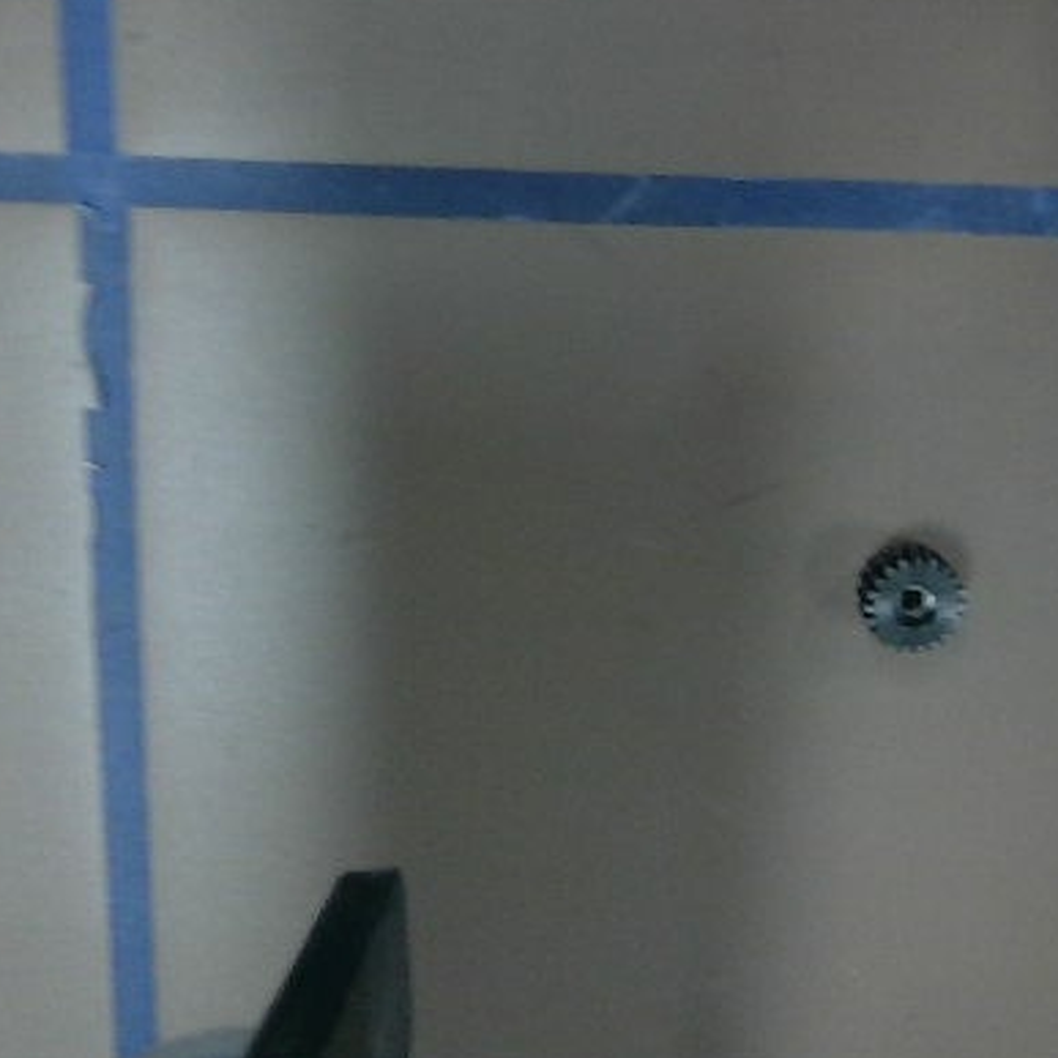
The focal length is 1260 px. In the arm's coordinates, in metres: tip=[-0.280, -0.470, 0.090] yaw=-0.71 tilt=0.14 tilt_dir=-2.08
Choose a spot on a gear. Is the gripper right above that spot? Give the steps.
Gear: pixel (909, 589)
Spot straight below the gripper: (709, 606)
Gap right in the picture: about 0.041 m
Gap up in the picture: about 0.003 m
Picture right, in the arm's axes = (cos(yaw), sin(yaw)) = (cos(-0.71), sin(-0.71)) = (0.758, -0.652)
Picture up, in the arm's axes = (-sin(yaw), cos(yaw)) = (0.652, 0.758)
Move = gap right * picture right + gap up * picture up = 0.041 * (0.758, -0.652) + 0.003 * (0.652, 0.758) = (0.033, -0.024) m
Goal = tip + move = (-0.280, -0.470) + (0.033, -0.024) = (-0.247, -0.494) m
Distance to move = sqrt(0.033^2 + (-0.024)^2) = 0.041 m
Lined up (within 0.02 m)? 0.041 >= 0.02, so no
